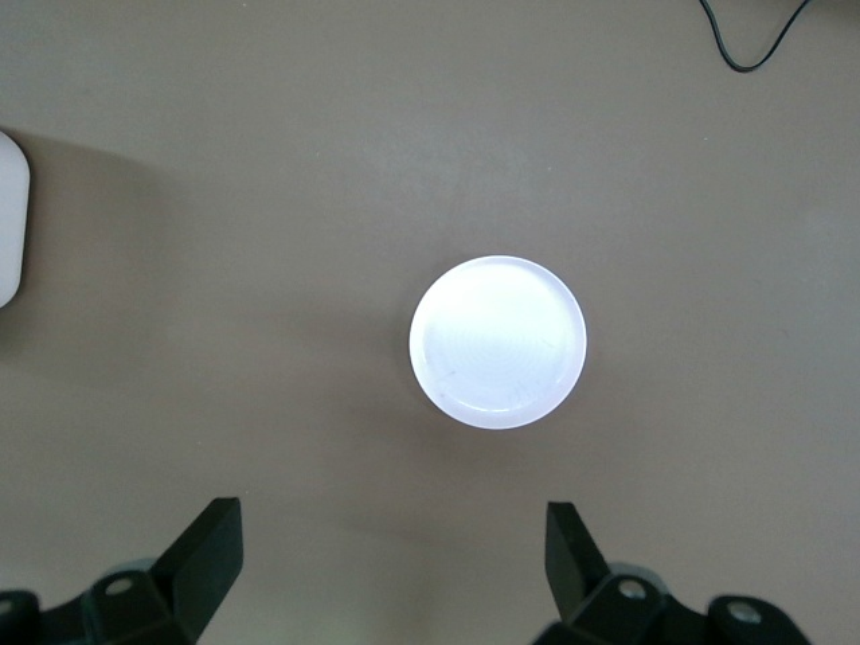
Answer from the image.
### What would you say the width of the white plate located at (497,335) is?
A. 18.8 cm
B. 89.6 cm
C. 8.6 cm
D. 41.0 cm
A.

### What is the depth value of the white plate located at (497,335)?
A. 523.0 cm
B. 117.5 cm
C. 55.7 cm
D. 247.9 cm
C.

